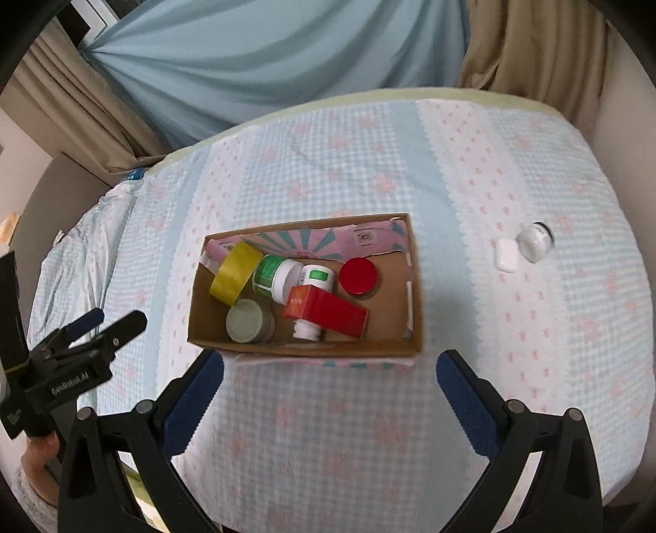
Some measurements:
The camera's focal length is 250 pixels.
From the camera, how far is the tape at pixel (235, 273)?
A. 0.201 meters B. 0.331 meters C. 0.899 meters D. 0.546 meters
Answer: B
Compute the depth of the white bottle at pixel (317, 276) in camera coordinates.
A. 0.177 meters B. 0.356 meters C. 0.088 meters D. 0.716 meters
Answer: B
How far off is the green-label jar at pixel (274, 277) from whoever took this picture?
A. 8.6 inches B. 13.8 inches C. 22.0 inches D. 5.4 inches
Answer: B
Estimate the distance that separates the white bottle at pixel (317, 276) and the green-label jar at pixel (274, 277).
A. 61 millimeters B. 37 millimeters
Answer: A
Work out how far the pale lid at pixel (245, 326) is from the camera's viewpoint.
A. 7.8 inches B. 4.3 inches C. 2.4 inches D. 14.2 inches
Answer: D
